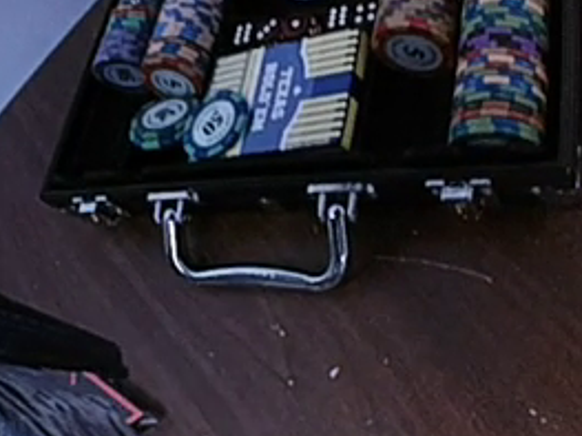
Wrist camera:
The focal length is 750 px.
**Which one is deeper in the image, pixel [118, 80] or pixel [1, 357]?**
pixel [118, 80]

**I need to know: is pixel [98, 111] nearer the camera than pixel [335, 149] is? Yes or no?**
no

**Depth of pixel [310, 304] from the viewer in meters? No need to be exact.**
~0.34 meters

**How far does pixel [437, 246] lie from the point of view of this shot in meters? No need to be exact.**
~0.32 meters

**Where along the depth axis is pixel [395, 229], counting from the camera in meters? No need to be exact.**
~0.33 meters

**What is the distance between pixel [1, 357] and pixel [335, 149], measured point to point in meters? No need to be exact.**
~0.22 meters

